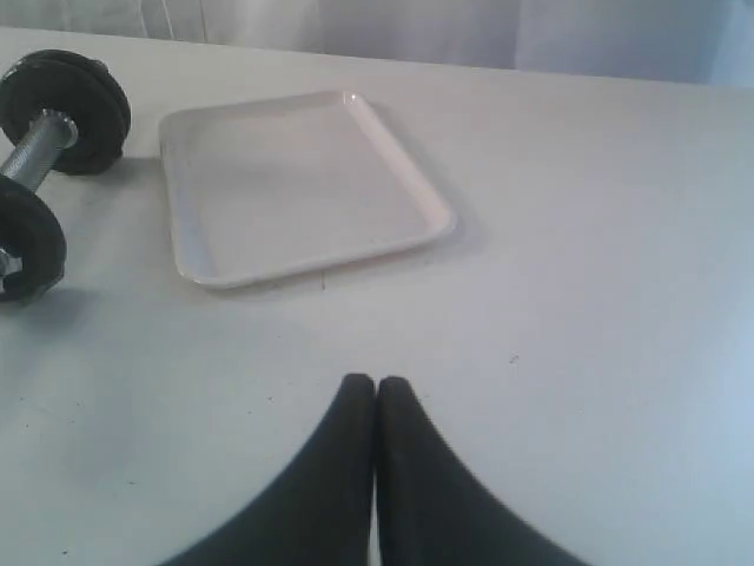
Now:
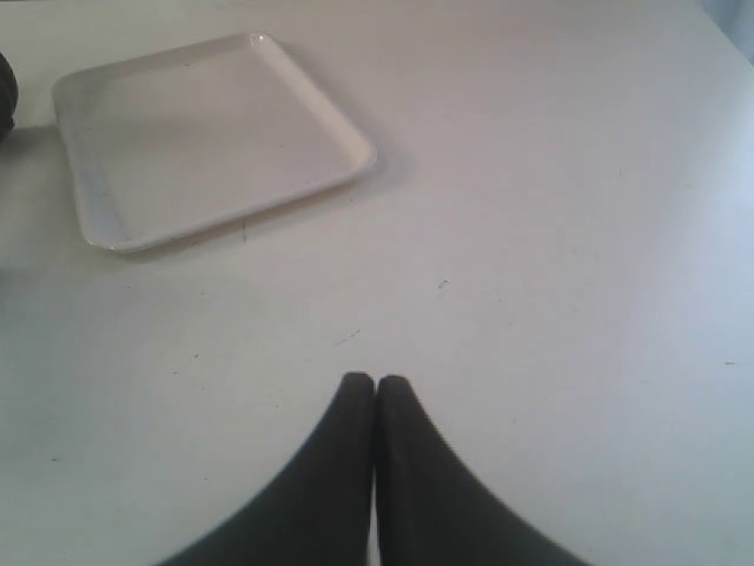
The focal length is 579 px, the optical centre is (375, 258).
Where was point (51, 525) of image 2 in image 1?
[119, 546]
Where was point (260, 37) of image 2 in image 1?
[353, 96]
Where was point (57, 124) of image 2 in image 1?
[160, 157]
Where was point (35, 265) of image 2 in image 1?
[129, 289]
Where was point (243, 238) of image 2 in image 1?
[321, 288]
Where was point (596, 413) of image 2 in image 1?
[663, 518]
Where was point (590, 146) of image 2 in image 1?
[671, 238]
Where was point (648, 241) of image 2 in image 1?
[727, 344]
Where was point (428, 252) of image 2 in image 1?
[499, 325]
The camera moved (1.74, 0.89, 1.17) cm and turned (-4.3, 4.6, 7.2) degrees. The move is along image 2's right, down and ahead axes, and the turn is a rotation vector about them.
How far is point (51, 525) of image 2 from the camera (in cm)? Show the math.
Match in image 1: (119, 546)
Lens distortion: small
Without the rotation = (119, 546) rotated by (4.3, -4.6, -7.2) degrees = (108, 535)
Disparity in x = 108 − 51 = 57 px
Pixels from centre = 108 − 375 = -267 px
Depth = (focal length × move right − pixels from centre × move ahead) ÷ disparity = (579 × 1.74 − (-267) × 1.17) ÷ 57 = (1007.46 − (-312.39)) ÷ 57 = 1319.85 ÷ 57 = 23.2 cm
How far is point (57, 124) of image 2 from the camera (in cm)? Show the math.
Match in image 1: (160, 157)
Lens distortion: small
Without the rotation = (160, 157) rotated by (4.3, -4.6, -7.2) degrees = (87, 140)
Disparity in x = 87 − 57 = 30 px
Pixels from centre = 87 − 375 = -288 px
Depth = (focal length × move right − pixels from centre × move ahead) ÷ disparity = (579 × 1.74 − (-288) × 1.17) ÷ 30 = (1007.46 − (-336.96)) ÷ 30 = 1344.42 ÷ 30 = 44.8 cm
